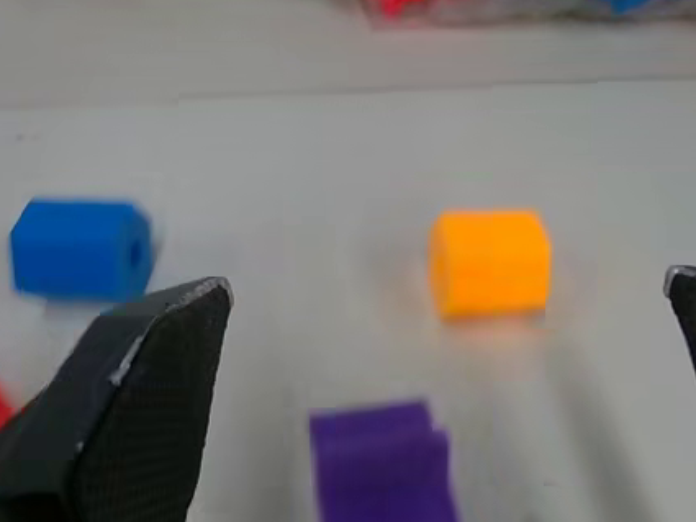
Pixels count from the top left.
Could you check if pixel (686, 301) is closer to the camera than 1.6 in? nope
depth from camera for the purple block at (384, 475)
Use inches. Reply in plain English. The depth of the purple block at (384, 475) is 5.7 in.
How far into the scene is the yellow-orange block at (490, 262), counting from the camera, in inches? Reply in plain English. Relative to the camera, the yellow-orange block at (490, 262) sits at a depth of 7.1 in.
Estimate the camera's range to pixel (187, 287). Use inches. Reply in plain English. The distance between the lens and pixel (187, 287) is 4.0 in.
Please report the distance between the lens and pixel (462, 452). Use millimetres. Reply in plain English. The camera is separated from pixel (462, 452) by 156 mm.
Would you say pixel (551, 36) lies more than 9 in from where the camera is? yep
